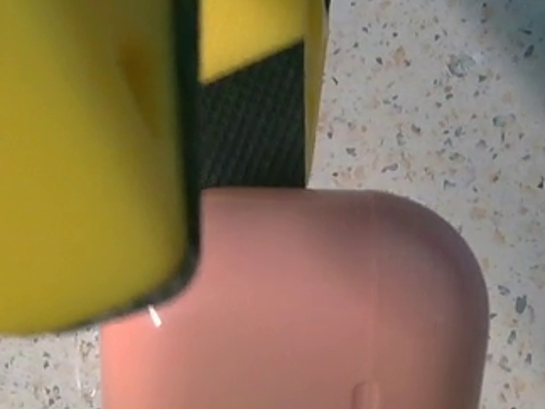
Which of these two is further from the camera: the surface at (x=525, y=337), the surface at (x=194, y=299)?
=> The surface at (x=525, y=337) is further.
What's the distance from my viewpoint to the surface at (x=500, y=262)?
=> The camera is 18.4 cm from the surface at (x=500, y=262).
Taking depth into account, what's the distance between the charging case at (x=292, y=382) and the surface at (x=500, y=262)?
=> roughly 13.2 cm
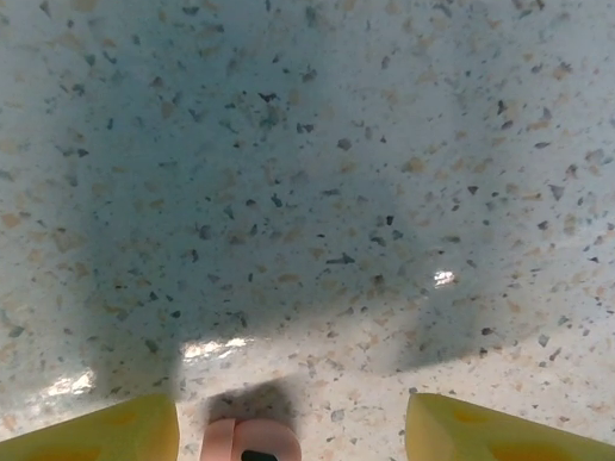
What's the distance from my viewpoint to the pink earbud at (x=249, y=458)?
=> The camera is 9.2 cm from the pink earbud at (x=249, y=458).
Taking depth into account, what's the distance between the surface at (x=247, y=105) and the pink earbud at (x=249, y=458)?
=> roughly 6.8 cm
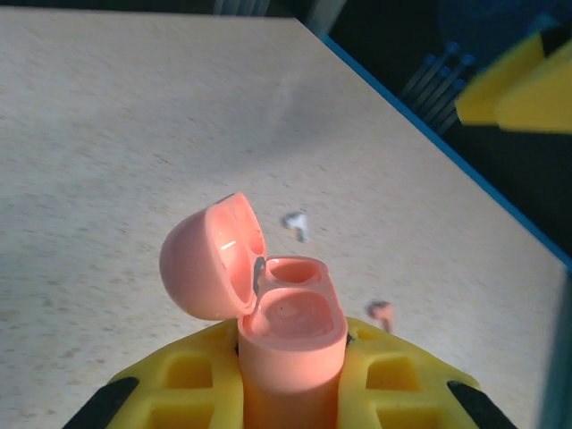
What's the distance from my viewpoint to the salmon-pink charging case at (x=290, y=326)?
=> The camera is 7.3 cm from the salmon-pink charging case at (x=290, y=326).
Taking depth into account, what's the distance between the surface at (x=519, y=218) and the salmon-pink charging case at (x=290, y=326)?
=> roughly 71.4 cm
